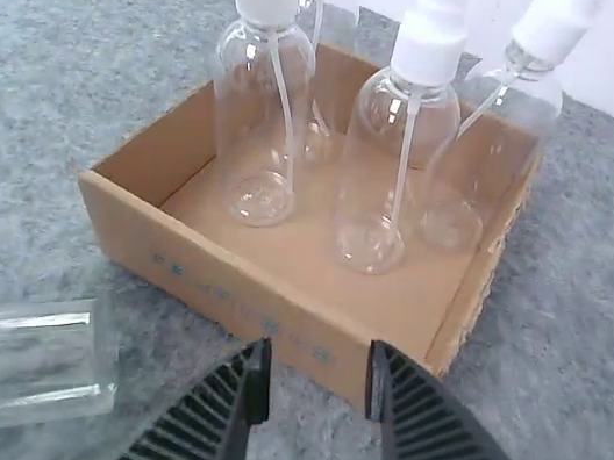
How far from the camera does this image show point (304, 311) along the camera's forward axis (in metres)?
0.182

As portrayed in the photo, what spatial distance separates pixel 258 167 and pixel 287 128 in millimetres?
43

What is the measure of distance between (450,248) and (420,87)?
115 millimetres

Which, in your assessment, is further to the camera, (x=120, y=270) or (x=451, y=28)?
(x=120, y=270)

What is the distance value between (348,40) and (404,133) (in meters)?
0.099

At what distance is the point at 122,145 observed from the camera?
22.8 cm

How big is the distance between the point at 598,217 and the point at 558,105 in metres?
0.124

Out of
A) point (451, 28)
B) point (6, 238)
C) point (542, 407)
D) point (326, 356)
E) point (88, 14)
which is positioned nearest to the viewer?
point (451, 28)

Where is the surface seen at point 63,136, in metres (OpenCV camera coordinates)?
(-0.137, -0.052, 0.303)

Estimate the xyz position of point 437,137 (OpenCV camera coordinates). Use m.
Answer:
(0.050, -0.035, 0.200)

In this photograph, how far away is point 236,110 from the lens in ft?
0.738

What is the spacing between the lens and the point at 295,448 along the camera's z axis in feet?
0.676

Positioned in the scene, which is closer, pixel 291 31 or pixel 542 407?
pixel 291 31

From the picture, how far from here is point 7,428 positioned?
200 millimetres

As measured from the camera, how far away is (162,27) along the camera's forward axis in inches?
15.17

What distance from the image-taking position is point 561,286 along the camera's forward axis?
0.894 ft

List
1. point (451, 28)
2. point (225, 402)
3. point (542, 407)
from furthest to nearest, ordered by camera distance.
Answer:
point (542, 407)
point (451, 28)
point (225, 402)

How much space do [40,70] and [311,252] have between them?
0.215 metres

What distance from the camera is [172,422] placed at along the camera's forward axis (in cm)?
9.3

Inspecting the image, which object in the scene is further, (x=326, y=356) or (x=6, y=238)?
(x=6, y=238)

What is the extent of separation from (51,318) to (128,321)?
1.25 inches

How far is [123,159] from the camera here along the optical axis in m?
0.232

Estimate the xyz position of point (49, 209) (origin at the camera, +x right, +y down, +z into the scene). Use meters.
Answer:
(-0.129, -0.010, 0.269)
